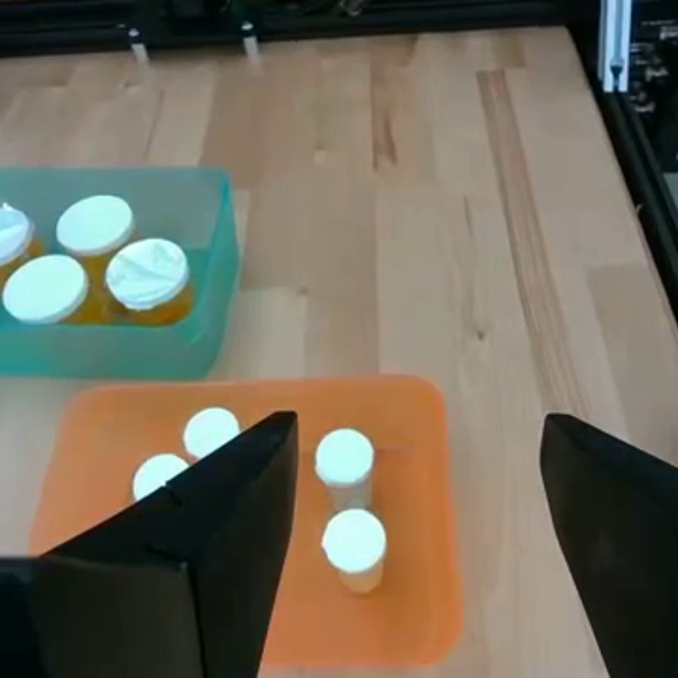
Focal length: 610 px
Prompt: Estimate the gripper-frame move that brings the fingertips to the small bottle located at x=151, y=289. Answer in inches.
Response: left: 5.0 / down: 1.2 / forward: 9.0

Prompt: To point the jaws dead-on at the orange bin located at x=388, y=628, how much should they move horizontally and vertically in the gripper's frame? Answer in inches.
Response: right: 0.1 / down: 6.9

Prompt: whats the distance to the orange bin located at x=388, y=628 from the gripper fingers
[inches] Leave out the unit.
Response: 8.8

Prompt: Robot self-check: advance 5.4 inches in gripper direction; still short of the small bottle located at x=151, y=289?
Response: Yes.

